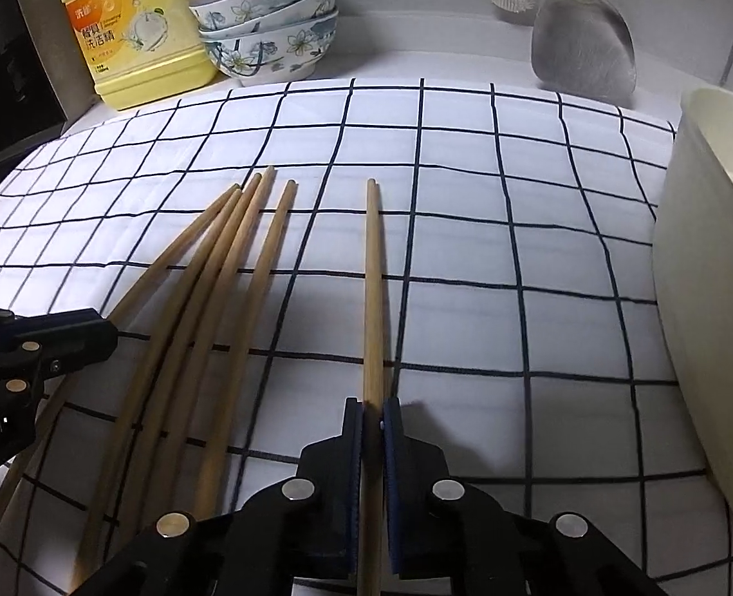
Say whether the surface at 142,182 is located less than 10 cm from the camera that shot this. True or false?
false

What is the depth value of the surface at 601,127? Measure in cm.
approx. 21.6 cm

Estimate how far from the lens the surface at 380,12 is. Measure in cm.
approx. 31.0 cm

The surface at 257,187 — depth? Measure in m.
approx. 0.199 m

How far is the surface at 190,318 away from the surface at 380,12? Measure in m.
approx. 0.336 m

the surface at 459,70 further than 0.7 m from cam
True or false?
false

